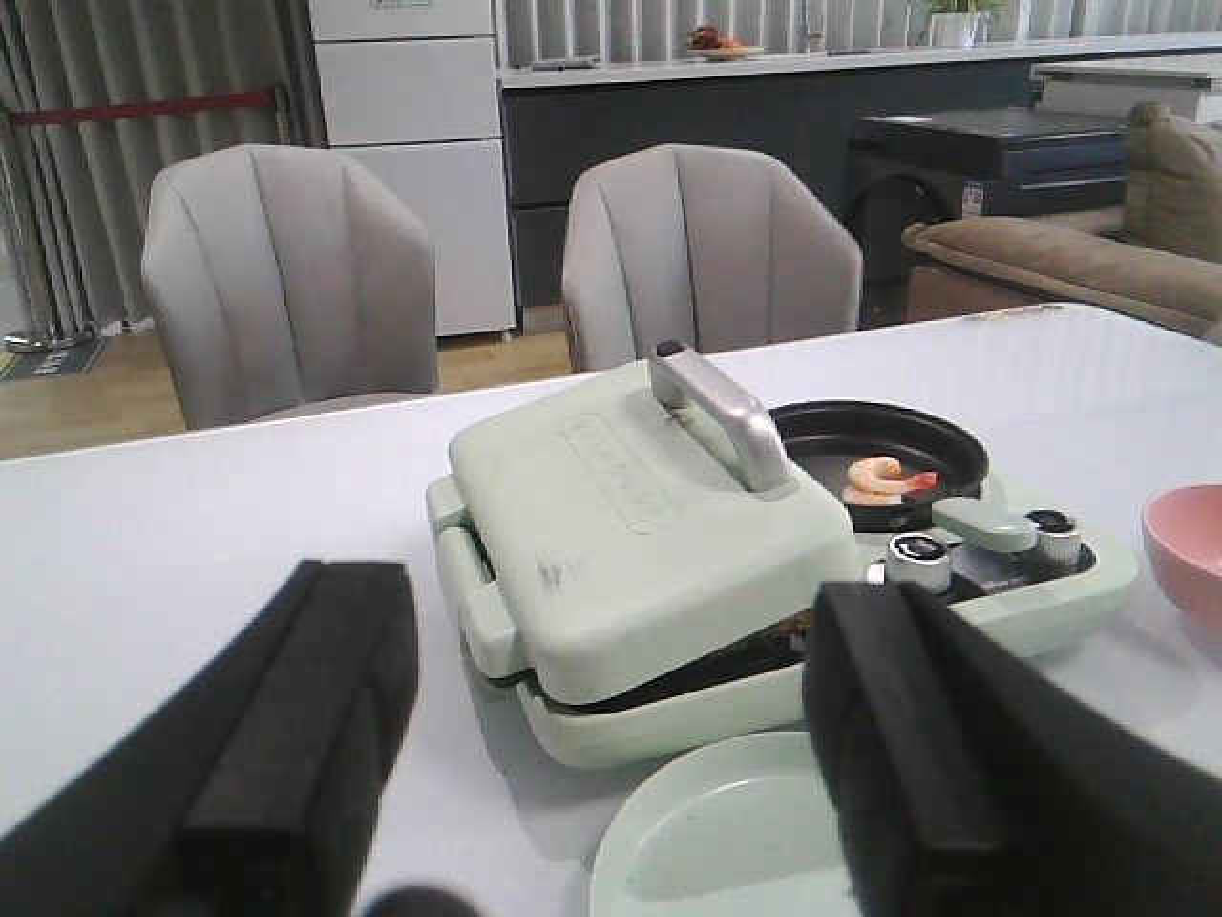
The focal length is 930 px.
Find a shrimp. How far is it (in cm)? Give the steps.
Position in the image: (875, 476)
Opposite edges: (848, 475), (936, 475)
Span in the image = 936 - 848 = 88 px
Real span ≈ 5.7 cm
Distance = focal length × real span / span in the image = 930 × 5.7 / 88 = 60.2 cm
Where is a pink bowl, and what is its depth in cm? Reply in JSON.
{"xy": [1180, 520], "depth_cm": 57.5}
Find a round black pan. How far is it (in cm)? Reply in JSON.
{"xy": [825, 434], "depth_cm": 68.9}
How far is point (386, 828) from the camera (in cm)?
43.8
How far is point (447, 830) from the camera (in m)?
0.44
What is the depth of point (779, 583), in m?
0.42
